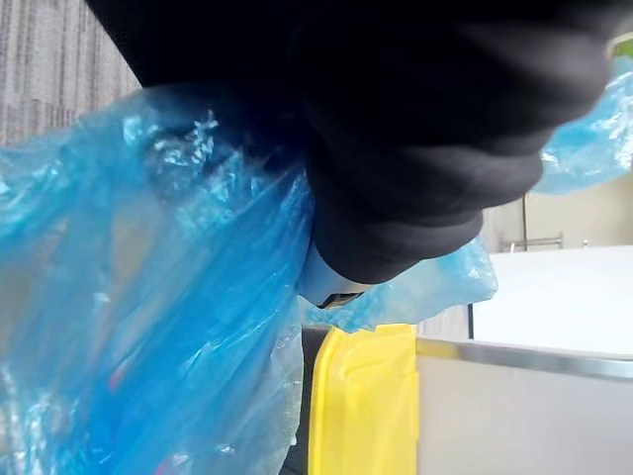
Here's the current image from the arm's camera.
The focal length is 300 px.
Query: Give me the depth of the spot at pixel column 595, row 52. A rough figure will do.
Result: Close to 2in.
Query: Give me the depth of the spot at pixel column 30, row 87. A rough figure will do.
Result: Close to 20in.
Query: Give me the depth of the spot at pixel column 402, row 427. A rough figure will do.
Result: Close to 24in.
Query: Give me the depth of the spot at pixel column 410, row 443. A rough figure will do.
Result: Close to 25in.
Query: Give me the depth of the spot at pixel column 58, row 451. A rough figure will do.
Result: Close to 4in.
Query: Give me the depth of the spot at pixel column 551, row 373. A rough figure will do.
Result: Close to 21in.
